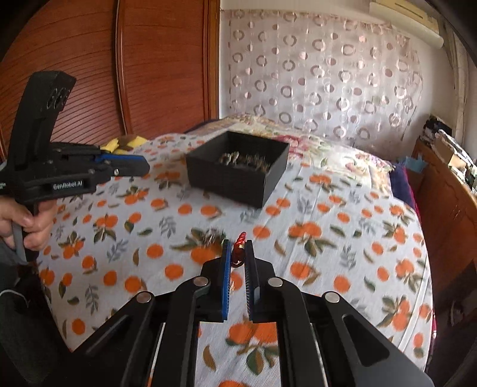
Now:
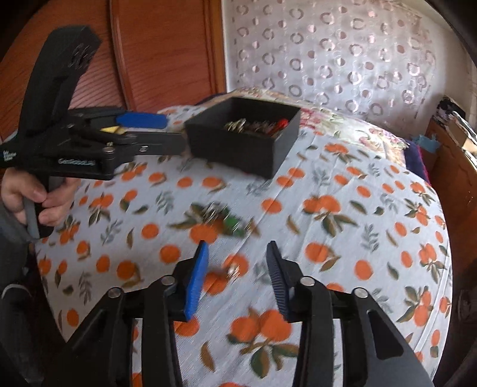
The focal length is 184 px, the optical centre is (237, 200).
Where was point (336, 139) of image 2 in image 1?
[321, 169]
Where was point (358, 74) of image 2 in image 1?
[346, 100]
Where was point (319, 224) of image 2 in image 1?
[302, 246]
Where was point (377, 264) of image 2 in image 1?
[355, 279]
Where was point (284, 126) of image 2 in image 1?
[273, 160]
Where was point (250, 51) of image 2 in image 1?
[243, 77]
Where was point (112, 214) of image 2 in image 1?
[117, 234]
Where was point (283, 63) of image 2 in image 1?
[274, 90]
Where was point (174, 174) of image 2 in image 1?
[175, 201]
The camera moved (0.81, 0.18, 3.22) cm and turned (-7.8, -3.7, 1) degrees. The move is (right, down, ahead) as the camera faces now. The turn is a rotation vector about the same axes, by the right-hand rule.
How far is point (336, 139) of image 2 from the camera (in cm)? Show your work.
In image 1: (321, 169)
Lens distortion: too large to triangulate
Estimated depth ≈ 28.8 cm
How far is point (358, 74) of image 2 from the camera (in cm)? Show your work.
In image 1: (346, 100)
Lens distortion: too large to triangulate
Estimated depth ≈ 122.1 cm
